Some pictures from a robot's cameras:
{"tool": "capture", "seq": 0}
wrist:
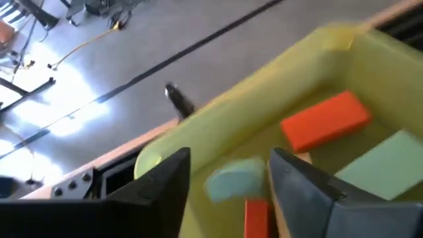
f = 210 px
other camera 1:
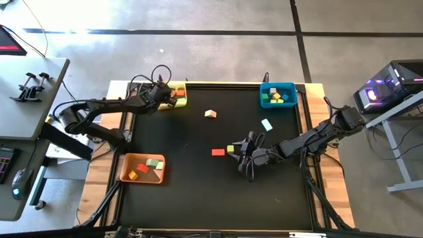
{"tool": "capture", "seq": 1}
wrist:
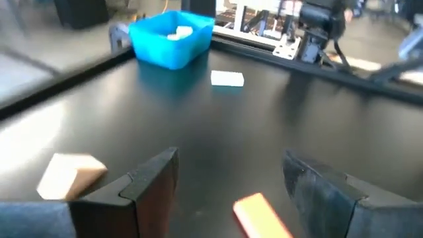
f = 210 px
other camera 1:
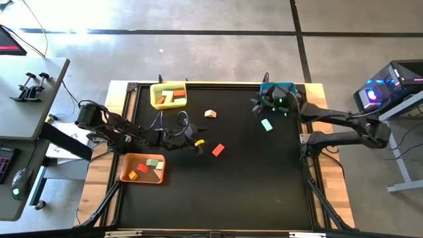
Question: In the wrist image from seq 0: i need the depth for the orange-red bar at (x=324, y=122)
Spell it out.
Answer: Sixteen centimetres.

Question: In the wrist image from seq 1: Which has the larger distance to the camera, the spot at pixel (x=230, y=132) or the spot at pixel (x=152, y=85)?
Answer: The spot at pixel (x=152, y=85).

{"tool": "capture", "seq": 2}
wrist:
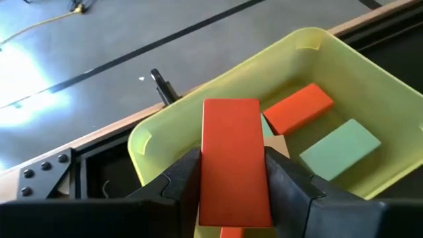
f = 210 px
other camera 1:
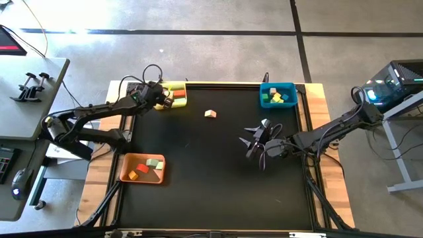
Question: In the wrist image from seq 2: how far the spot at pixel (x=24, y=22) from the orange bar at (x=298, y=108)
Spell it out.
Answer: Three hundred sixteen centimetres.

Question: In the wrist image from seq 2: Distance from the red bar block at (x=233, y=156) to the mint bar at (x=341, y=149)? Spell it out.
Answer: Twelve centimetres.

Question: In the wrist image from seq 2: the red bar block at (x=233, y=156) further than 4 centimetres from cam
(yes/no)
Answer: Yes.

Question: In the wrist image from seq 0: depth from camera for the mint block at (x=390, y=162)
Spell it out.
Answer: Fourteen centimetres.

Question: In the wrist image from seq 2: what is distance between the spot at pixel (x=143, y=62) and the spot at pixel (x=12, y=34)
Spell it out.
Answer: One hundred seventy-seven centimetres.

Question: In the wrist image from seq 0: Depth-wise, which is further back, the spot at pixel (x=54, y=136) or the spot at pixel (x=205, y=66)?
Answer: The spot at pixel (x=54, y=136).

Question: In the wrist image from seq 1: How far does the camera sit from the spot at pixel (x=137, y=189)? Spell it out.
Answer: Six centimetres.

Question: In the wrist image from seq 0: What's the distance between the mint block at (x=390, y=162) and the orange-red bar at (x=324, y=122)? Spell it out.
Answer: Five centimetres.

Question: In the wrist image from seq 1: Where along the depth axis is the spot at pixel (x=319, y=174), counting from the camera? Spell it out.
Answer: Eight centimetres.

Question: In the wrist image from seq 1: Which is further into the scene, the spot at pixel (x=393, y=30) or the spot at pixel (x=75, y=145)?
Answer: The spot at pixel (x=393, y=30).

